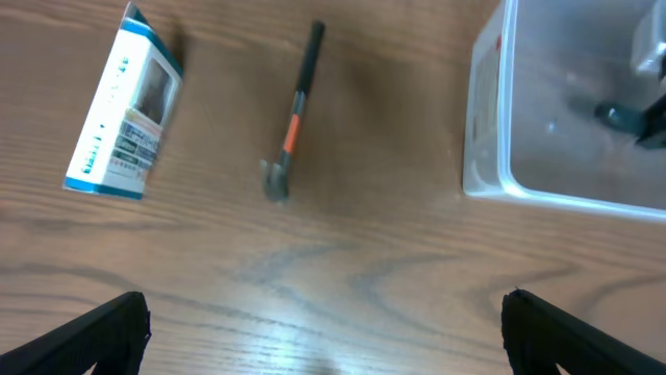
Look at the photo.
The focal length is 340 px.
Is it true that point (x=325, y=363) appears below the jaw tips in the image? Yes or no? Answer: Yes.
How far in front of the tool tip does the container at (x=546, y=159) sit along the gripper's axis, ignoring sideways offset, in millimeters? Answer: 239 mm from the fingertips.
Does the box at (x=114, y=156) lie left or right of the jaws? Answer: left
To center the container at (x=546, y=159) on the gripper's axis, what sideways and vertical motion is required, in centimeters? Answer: Go 20.8 cm right and 4.8 cm down.
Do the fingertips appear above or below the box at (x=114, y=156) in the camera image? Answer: The fingertips appear below the box at (x=114, y=156) in the camera image.
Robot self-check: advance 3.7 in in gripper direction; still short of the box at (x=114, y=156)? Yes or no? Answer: yes
